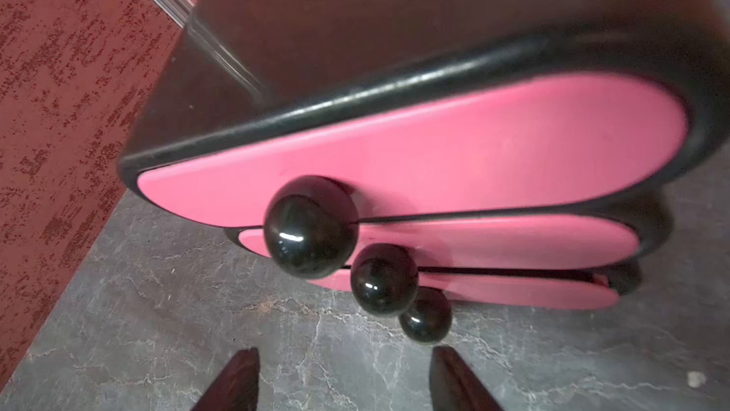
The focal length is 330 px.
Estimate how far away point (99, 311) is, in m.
0.427
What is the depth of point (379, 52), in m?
0.077
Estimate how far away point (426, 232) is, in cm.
12.3
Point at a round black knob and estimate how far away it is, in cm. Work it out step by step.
Position in the image: (311, 219)
Opposite edges: (310, 176), (310, 278)
Size in the image = 278 − 176 = 102 px
Real size ≈ 2.9 cm
Distance from the camera = focal length × real size / size in the image = 330 × 2.9 / 102 = 9.4 cm
